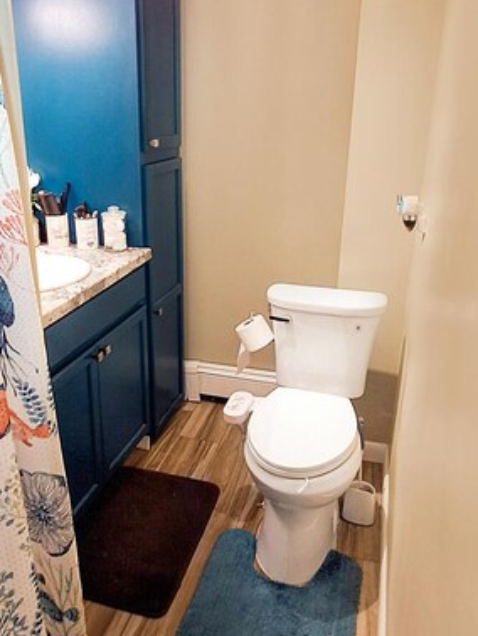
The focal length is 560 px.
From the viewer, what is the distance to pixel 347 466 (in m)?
1.77

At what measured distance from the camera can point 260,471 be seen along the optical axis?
5.69 ft

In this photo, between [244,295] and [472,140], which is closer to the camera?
[472,140]

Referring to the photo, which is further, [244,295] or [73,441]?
[244,295]

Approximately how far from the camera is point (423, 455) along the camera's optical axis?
1202 millimetres

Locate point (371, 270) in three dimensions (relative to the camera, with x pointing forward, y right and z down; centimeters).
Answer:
(231, 51, -20)

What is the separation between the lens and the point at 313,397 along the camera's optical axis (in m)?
2.04

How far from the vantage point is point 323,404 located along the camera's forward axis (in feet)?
6.58

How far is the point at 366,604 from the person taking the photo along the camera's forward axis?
1829 mm

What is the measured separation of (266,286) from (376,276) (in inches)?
23.4

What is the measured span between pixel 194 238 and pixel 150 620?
170cm

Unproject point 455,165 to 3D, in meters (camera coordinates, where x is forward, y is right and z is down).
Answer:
(1.14, 0.41, -0.30)

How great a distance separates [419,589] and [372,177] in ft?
5.15

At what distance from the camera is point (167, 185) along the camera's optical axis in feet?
8.23

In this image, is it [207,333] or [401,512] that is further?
[207,333]

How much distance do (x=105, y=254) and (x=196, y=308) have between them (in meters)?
0.82

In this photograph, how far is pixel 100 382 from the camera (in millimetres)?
1954

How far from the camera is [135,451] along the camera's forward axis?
2.51 m

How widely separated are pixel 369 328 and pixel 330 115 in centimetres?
101

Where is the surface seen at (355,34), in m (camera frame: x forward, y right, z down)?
(2.33, 0.46, -1.17)

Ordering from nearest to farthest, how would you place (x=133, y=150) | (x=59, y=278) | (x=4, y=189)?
(x=4, y=189) < (x=59, y=278) < (x=133, y=150)

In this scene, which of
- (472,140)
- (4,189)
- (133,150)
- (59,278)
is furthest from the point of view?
(133,150)

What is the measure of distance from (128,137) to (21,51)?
0.58 metres
